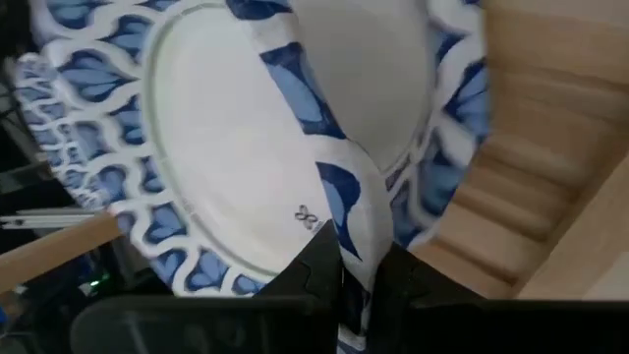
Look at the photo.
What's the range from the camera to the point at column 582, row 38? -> About 10.3 cm.
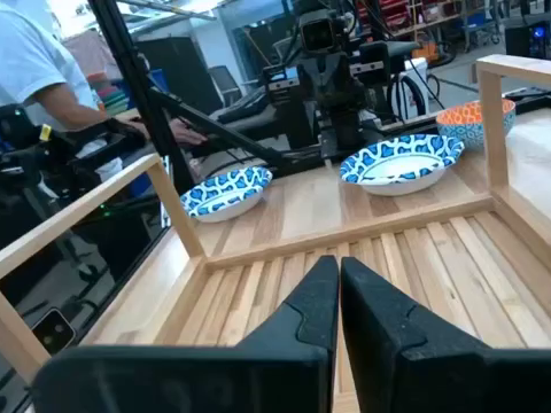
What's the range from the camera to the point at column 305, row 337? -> About 6.1 cm.
